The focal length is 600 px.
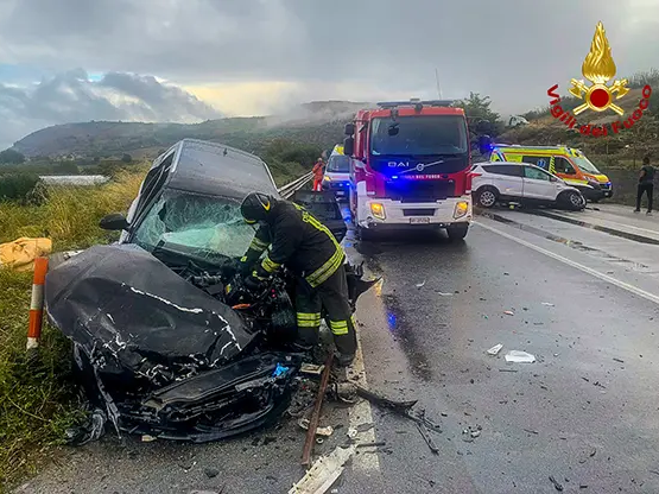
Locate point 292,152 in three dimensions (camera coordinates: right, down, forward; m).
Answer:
(-2.74, -7.02, 44.57)

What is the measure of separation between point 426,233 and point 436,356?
7801mm

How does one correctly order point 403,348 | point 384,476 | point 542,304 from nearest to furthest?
point 384,476 → point 403,348 → point 542,304

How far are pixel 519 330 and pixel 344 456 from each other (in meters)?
3.08

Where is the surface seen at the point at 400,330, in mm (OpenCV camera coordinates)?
(701, 823, 5905)

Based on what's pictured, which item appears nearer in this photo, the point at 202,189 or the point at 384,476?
the point at 384,476

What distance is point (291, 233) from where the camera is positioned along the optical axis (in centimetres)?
461

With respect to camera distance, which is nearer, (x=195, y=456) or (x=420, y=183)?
(x=195, y=456)

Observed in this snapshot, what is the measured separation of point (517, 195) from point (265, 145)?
3092cm

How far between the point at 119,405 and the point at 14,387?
846 millimetres

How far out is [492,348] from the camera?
5.38 metres

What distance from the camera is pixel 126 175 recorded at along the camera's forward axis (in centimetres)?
1767

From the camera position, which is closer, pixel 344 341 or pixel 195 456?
pixel 195 456

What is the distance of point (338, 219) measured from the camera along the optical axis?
355 inches

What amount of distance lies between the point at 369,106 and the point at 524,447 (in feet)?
34.9

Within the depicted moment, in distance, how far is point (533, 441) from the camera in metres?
3.68

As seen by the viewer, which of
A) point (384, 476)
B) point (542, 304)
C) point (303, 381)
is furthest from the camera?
point (542, 304)

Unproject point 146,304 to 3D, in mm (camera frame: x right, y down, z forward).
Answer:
(-1166, 367, 3812)

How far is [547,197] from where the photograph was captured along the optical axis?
1938 cm

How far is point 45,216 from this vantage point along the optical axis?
11.0 m

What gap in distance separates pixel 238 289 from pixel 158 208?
165cm

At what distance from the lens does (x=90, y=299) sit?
381 cm

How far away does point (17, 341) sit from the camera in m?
4.49
